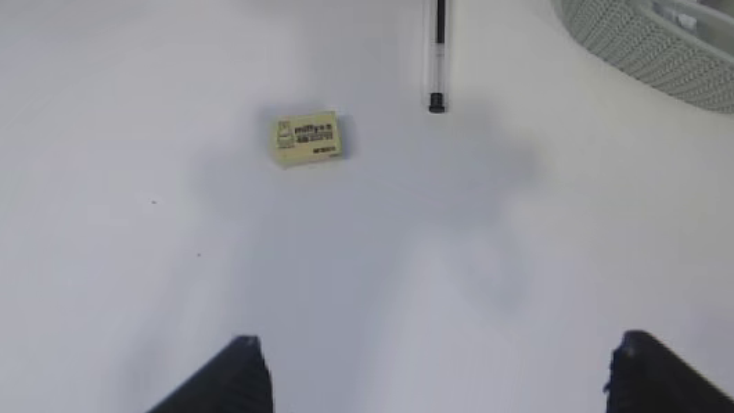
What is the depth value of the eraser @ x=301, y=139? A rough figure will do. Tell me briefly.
Measured from the camera, the eraser @ x=301, y=139 is 0.33m away.
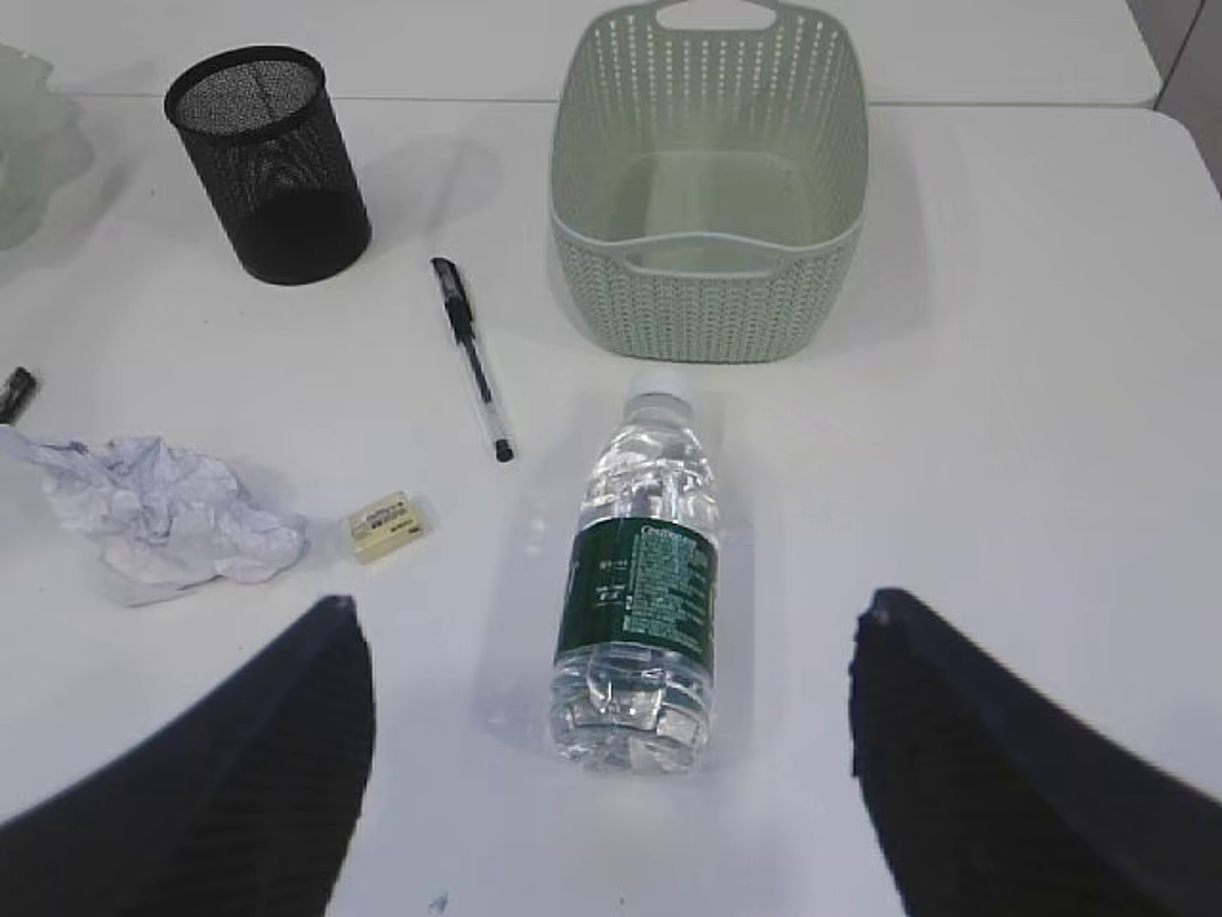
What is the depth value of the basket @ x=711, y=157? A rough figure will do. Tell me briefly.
Measured from the camera, the basket @ x=711, y=157 is 0.59m away.
